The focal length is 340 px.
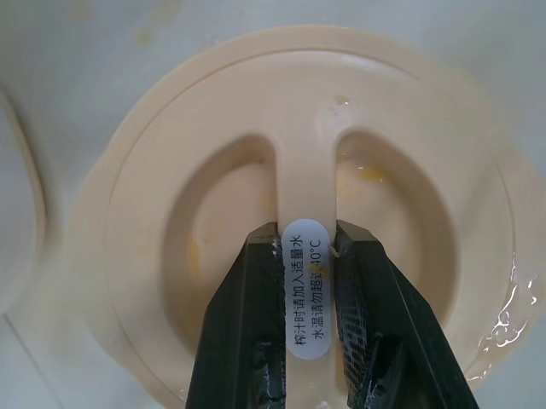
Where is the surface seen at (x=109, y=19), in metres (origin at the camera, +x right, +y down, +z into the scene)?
(-0.052, -0.060, 0.107)

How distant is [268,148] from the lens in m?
0.10

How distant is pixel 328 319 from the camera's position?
0.09 metres

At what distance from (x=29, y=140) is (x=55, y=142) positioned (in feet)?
0.04

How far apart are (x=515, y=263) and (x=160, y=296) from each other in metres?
0.10

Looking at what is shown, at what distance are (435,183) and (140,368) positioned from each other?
10.6cm

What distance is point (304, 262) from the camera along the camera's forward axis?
88 mm

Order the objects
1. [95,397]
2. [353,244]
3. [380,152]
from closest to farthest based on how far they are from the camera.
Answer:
[353,244] < [380,152] < [95,397]

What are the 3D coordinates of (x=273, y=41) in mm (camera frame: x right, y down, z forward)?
(0, -48, 98)

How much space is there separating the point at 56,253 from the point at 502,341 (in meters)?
0.16

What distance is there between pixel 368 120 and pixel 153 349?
94 mm

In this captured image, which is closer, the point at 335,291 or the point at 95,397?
the point at 335,291

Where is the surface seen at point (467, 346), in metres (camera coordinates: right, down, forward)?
(0.057, 0.042, 0.098)

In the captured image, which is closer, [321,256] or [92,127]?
[321,256]

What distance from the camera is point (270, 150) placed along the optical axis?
97mm

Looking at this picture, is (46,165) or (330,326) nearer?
(330,326)

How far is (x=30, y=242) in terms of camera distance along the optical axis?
0.12 meters

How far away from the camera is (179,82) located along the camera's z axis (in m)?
0.10

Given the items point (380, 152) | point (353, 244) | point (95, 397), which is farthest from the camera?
point (95, 397)

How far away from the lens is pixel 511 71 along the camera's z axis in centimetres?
8.9

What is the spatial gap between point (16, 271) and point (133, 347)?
2.23 inches

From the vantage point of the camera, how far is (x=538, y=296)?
0.313ft

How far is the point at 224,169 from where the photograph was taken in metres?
0.11
